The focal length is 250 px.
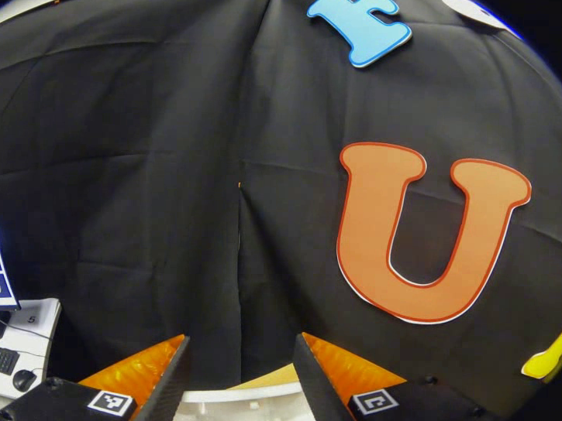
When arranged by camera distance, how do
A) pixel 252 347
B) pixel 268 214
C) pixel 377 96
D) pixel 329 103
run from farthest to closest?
pixel 252 347 > pixel 268 214 > pixel 329 103 > pixel 377 96

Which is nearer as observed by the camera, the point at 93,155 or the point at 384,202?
the point at 384,202

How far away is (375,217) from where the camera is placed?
15.79 inches

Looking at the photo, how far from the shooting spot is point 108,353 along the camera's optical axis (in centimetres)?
61.4

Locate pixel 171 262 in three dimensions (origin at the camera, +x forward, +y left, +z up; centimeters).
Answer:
(59.6, 28.9, -15.4)

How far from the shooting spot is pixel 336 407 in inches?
2.48

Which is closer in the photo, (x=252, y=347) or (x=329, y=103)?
(x=329, y=103)

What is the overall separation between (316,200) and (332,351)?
0.388 metres

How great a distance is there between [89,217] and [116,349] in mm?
580

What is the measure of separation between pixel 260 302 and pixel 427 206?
19.75 inches

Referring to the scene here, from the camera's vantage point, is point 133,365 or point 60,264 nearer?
point 133,365

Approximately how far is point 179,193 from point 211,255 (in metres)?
0.200

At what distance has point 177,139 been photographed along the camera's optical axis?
1.748ft

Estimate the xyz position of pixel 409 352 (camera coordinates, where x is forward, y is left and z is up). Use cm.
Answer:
(33.0, -24.3, -27.3)

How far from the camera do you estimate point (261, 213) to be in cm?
56.6

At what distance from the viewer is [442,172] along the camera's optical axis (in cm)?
31.0

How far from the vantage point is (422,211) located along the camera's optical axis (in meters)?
0.341

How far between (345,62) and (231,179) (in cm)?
41.1

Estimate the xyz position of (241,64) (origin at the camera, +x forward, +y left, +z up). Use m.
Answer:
(0.532, 0.084, 0.433)

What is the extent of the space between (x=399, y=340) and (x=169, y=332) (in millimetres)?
664

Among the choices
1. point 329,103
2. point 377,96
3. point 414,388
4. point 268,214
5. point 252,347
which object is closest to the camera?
point 414,388

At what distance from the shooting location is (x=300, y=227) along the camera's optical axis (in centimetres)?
50.4

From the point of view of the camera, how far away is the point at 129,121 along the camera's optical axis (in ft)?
1.593
